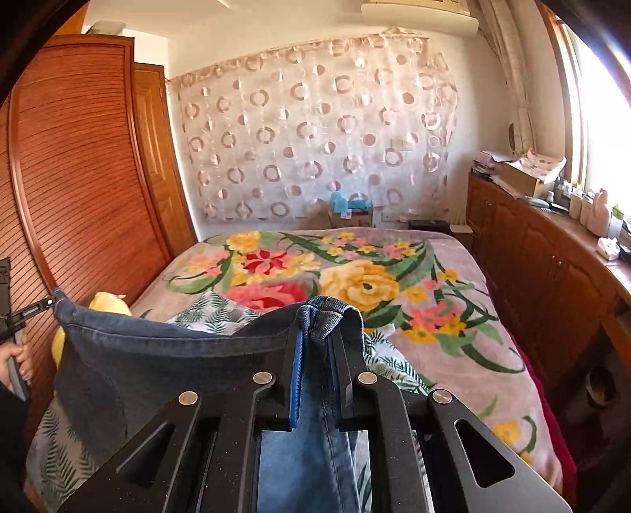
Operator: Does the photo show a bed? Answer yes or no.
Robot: yes
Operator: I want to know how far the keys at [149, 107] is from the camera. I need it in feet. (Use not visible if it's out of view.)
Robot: not visible
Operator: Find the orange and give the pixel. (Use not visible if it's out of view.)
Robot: not visible
